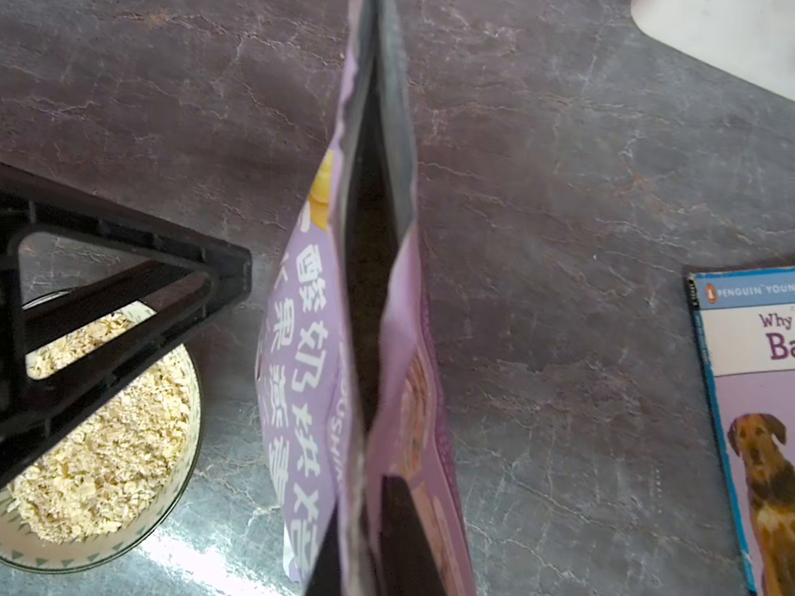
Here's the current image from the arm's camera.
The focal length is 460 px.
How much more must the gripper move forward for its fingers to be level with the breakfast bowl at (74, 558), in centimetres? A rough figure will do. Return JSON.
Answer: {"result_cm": 6}
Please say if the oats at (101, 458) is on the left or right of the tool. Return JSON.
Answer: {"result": "left"}
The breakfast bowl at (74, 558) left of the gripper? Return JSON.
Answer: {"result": true}
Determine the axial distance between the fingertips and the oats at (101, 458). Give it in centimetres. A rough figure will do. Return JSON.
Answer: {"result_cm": 9}
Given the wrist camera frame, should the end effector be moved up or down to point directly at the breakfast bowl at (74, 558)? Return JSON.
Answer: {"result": "down"}
